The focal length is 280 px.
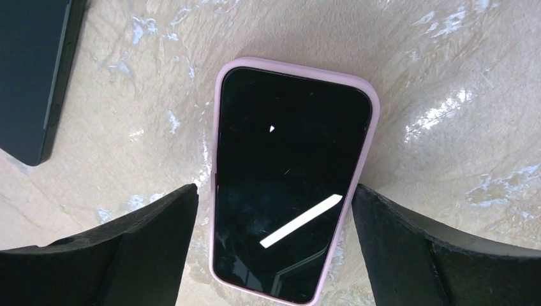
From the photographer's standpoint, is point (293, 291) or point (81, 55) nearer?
point (81, 55)

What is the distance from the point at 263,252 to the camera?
17.0cm

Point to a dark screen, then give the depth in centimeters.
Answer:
(289,179), 14.4 centimeters

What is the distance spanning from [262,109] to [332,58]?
0.039m

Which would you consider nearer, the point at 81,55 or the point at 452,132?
the point at 452,132

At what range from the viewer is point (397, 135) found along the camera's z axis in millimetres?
134

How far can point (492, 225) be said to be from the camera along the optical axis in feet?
0.477

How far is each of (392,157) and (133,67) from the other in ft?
0.468

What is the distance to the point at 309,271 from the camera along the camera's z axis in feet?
0.562

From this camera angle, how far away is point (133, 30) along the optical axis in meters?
0.137

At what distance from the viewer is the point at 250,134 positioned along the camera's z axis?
0.138m

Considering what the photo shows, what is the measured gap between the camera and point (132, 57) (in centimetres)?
14.3

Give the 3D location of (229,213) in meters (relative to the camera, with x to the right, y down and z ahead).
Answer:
(-0.027, 0.033, 0.162)

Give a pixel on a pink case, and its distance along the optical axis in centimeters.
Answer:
(294, 69), 12.3 centimeters

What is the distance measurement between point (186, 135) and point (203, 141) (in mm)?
10

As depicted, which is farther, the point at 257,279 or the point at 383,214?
the point at 257,279

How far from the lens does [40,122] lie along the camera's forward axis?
166 mm

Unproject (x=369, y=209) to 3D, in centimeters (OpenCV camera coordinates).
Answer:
(4.1, 2.3, 12.1)

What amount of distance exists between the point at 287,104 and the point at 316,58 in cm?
2.5
